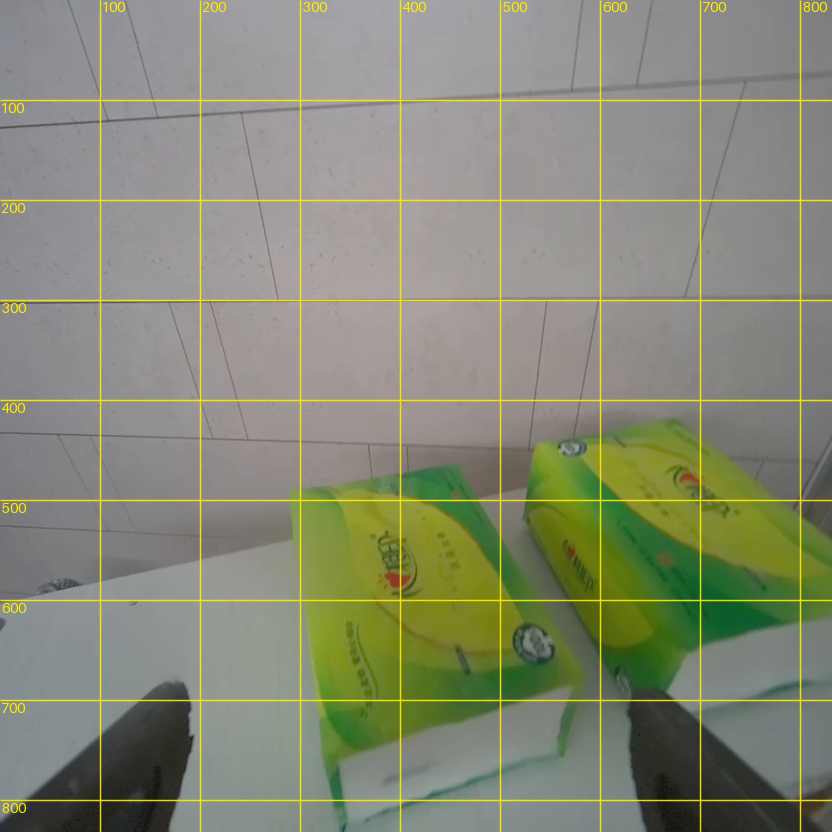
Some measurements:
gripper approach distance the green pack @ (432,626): 74 mm
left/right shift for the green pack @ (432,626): 9 mm to the right
